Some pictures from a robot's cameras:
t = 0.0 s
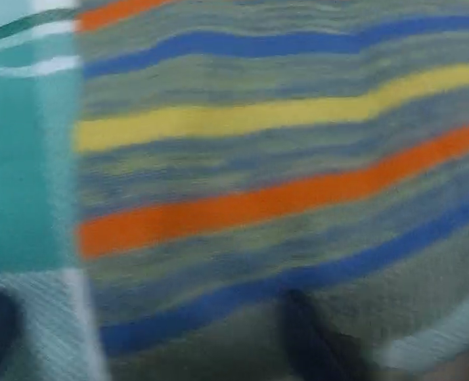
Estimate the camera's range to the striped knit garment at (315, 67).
~12 cm
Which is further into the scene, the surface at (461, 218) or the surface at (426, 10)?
the surface at (426, 10)
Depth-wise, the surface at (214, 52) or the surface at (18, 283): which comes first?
the surface at (18, 283)
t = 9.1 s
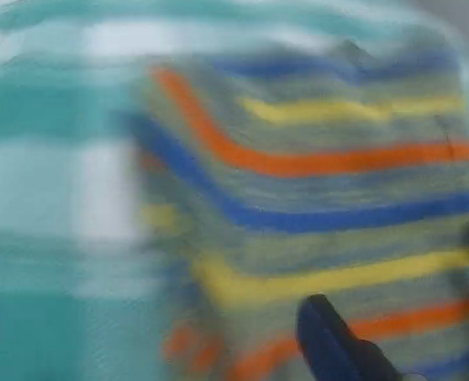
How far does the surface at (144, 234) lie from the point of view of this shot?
~22 cm
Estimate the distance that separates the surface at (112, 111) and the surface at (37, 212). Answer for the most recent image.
~10 cm
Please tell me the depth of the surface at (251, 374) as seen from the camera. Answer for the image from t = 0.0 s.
~9 cm
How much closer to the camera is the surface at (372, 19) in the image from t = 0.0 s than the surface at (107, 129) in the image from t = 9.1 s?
14 cm
